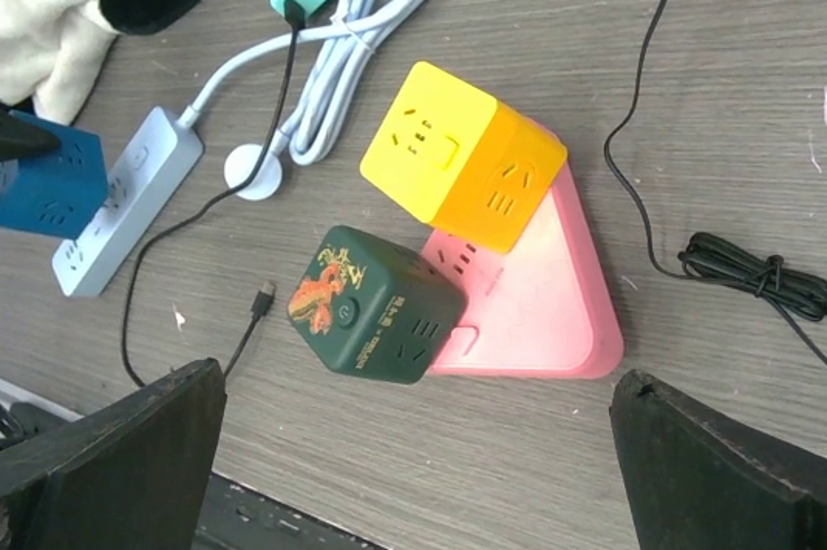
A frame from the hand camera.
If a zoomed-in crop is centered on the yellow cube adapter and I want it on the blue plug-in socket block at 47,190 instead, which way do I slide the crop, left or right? left
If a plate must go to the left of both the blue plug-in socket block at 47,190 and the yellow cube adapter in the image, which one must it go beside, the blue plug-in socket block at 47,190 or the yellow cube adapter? the blue plug-in socket block
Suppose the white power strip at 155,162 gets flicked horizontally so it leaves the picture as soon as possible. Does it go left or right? left
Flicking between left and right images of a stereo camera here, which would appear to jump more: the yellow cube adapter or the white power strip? the yellow cube adapter
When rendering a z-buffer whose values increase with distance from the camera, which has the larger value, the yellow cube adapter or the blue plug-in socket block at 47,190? the blue plug-in socket block
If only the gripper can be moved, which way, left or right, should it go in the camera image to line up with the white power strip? left
